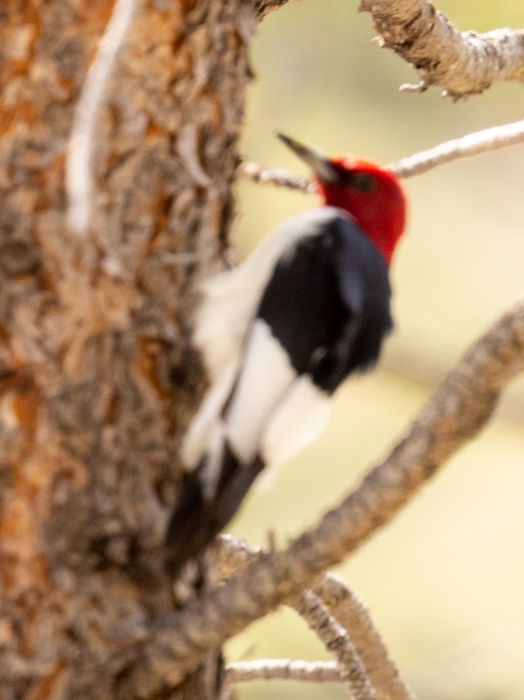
* **depth to the woodpecker @ x=286, y=340:** 60.6 centimetres
* **the woodpecker @ x=286, y=340 width:** 7.6 centimetres
